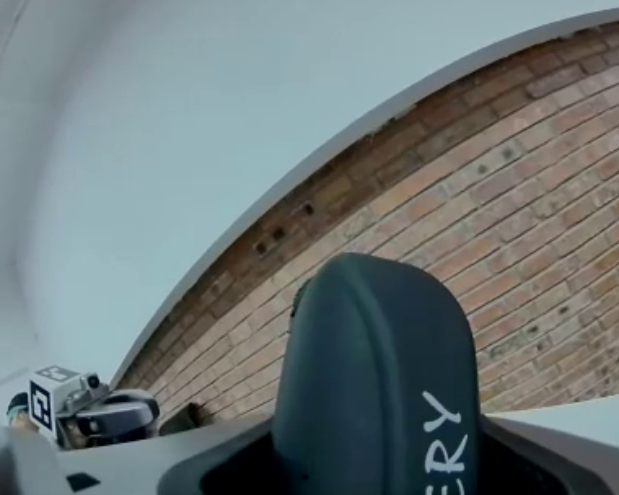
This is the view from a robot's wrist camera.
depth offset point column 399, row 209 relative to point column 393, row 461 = 57.7 cm
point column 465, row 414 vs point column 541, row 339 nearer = Point column 465, row 414
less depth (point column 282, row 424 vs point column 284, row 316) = Point column 282, row 424
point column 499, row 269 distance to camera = 52.1 cm
